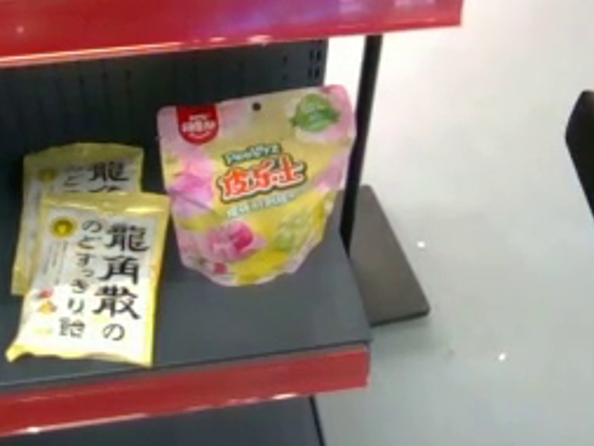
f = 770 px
What's the distance to the spot at pixel [459, 411] from the camera position in feet? Tell me briefly.
Answer: Roughly 4.4 ft.
So how far away from us is the spot at pixel [226, 357] in this picture in feet? Tell me briefly.
Answer: 2.4 ft or so.
In this picture, how far from the camera is the spot at pixel [99, 397] in feet? Tell me briefly.
Answer: I'd say 2.4 ft.
Depth estimate for the spot at pixel [524, 395], please. (Unit: feet) Tell me briefly.
Answer: Roughly 4.5 ft from the viewpoint.
Does the spot at pixel [550, 233] appear closer to the camera than the spot at pixel [62, 80] in this picture? Yes or no?
Answer: no
